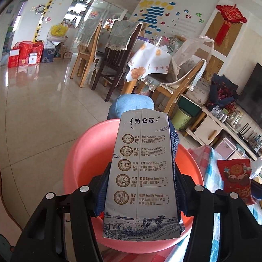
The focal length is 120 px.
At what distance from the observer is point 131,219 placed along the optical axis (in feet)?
0.234

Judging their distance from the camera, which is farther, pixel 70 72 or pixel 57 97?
pixel 70 72

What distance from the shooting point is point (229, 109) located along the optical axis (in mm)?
1169

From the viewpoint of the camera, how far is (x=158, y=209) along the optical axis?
0.075 metres

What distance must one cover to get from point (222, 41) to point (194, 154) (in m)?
1.697

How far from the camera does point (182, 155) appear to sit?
22.8 cm

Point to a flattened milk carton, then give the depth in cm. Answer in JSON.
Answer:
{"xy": [142, 173], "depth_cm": 9.6}

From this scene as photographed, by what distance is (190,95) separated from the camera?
138.1 cm

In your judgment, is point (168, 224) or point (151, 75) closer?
point (168, 224)

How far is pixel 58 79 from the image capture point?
1.450m

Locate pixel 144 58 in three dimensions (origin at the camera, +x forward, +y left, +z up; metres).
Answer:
(1.014, -0.112, 0.679)

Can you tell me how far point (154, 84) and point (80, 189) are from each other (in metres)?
1.313

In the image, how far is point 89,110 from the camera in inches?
45.18

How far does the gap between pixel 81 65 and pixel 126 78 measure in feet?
3.239

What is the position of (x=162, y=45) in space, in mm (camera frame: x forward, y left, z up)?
(1069, -313, 916)

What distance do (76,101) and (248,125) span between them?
215.4 cm

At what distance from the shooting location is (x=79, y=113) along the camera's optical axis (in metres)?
1.059

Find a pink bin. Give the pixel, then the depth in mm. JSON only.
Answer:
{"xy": [82, 161], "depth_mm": 169}

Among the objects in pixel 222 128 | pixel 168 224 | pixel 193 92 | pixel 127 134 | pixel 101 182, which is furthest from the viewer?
pixel 193 92
